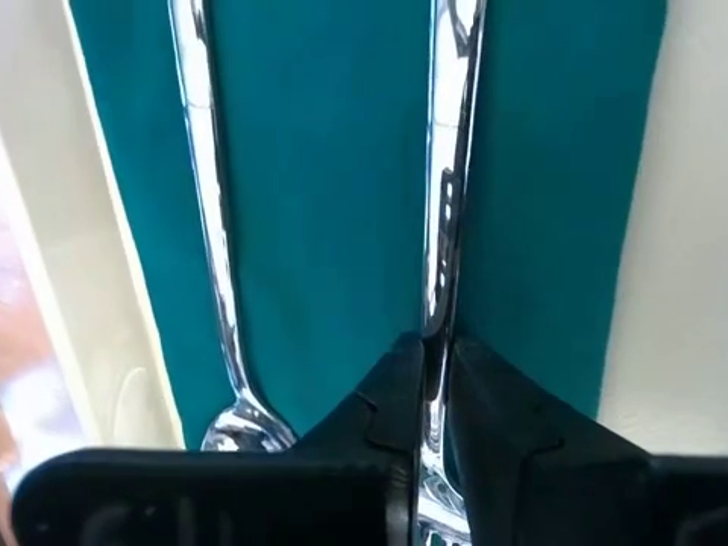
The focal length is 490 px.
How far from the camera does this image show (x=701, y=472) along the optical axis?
0.108ft

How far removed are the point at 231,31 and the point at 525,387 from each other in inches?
3.67

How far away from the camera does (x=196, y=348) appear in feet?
0.50

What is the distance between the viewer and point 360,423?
0.217ft

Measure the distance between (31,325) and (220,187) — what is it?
5.80 inches

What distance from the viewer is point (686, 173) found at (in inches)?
3.16

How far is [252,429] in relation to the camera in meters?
0.15

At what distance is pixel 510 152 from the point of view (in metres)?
0.09

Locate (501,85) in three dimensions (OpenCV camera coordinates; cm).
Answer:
(2.5, -3.3, 8.7)

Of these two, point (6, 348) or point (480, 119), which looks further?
point (6, 348)

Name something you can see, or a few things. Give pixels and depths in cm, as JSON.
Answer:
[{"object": "fork", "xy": [445, 181], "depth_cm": 9.7}, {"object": "spoon", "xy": [202, 197], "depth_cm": 12.7}, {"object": "dark green napkin", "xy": [331, 181], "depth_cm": 10.9}]

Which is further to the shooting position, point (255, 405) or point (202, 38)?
point (255, 405)

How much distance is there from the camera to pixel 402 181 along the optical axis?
0.334 ft

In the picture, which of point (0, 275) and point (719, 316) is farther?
point (0, 275)

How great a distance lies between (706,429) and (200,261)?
12.6 centimetres

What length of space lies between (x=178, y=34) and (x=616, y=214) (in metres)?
0.10

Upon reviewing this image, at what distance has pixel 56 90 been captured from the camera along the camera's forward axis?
130mm

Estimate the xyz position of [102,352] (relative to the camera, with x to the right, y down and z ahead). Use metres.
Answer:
(-0.086, 0.026, 0.163)
